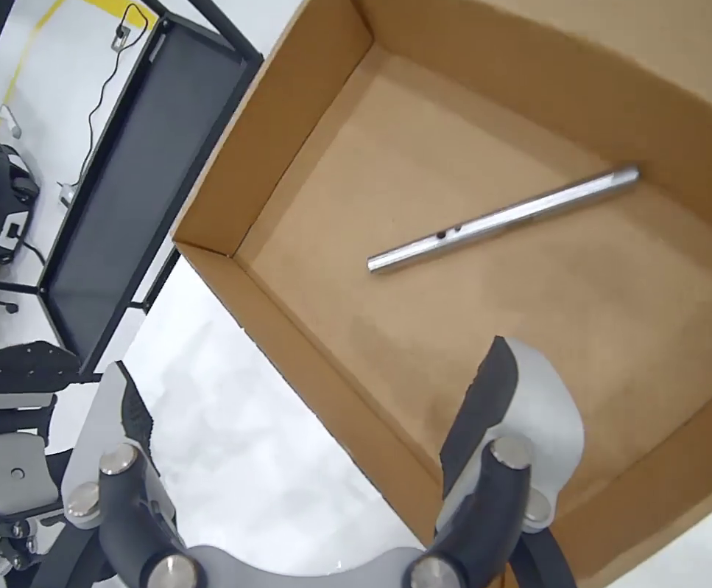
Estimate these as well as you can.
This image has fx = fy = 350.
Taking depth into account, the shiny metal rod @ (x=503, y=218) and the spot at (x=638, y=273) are 0.08 metres apart.
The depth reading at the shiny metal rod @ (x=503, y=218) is 0.22 metres.
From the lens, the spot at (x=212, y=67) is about 0.62 metres away.
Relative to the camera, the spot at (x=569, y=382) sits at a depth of 0.21 metres.
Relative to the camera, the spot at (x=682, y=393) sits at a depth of 0.18 metres.
